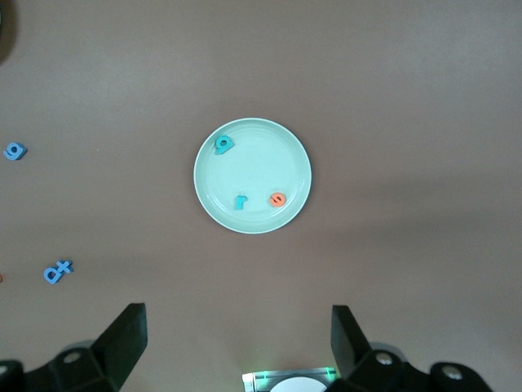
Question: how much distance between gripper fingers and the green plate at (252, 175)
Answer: 40.2 cm

